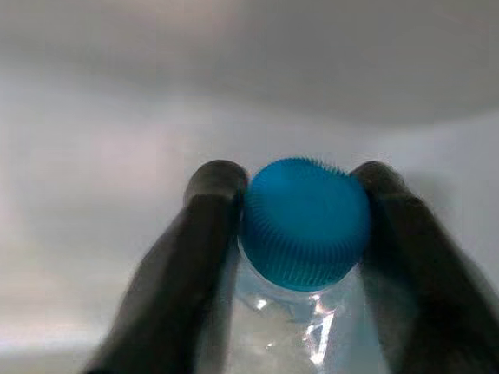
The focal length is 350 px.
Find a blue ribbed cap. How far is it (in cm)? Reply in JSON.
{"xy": [305, 235], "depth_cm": 7.5}
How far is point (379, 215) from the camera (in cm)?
7.7
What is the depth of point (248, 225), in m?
0.081
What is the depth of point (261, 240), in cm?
7.8
